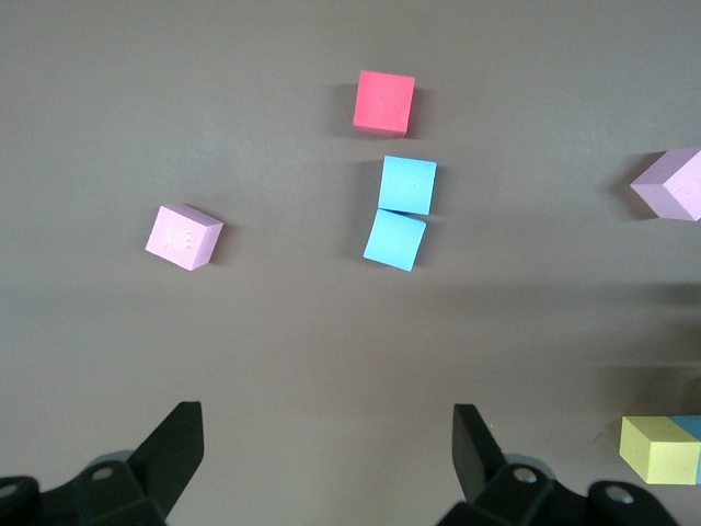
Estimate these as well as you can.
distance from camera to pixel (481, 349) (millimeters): 586
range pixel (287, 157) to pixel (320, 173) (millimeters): 47
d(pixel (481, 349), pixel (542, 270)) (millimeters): 134
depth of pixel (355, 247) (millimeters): 568
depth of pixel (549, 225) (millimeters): 550
